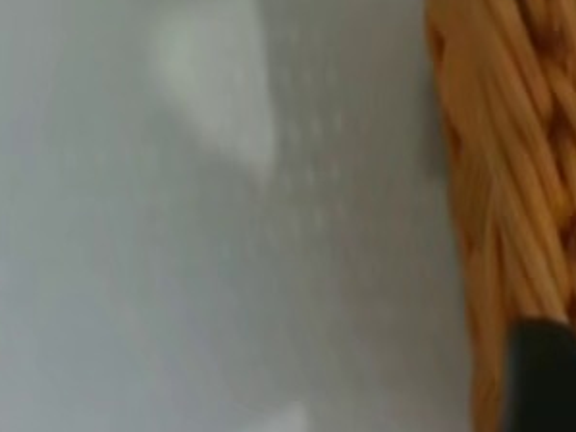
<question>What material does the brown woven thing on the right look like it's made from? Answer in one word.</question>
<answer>Wicker</answer>
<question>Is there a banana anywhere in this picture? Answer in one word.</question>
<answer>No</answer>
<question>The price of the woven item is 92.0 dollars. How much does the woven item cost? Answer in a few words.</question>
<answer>92.0 dollars</answer>
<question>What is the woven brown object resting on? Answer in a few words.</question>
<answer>a pale grey surface</answer>
<question>Check whether the distance from the camera to the spot at pixel <128, 101> is below 42cm.</question>
<answer>Yes</answer>
<question>Depth reading at the white table at <14, 145>? Answer in centimetres.</question>
<answer>23.8cm</answer>
